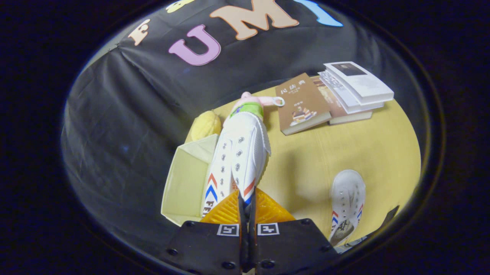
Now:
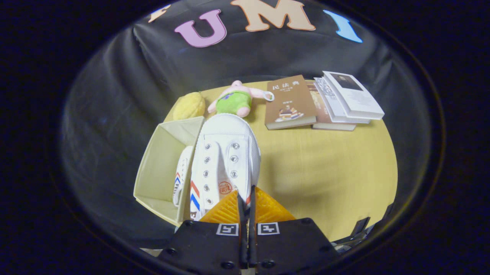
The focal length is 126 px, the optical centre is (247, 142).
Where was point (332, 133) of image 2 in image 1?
[350, 125]
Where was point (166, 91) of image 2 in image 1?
[181, 114]
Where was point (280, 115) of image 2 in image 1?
[294, 119]
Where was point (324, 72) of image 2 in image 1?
[326, 65]
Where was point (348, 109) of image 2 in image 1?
[359, 97]
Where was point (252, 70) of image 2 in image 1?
[257, 79]
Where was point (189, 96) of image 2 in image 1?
[203, 116]
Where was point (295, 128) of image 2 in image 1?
[312, 128]
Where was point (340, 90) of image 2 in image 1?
[346, 79]
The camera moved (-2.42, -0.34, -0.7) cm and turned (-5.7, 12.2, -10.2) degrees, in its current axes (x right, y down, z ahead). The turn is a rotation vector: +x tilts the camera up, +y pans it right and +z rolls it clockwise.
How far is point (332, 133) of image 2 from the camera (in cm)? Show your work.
Same point in image 1: (350, 125)
Lens distortion: too large to triangulate
Depth ~ 35.9 cm
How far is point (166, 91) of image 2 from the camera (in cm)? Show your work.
Same point in image 1: (181, 114)
Lens distortion: too large to triangulate
Depth ~ 77.5 cm
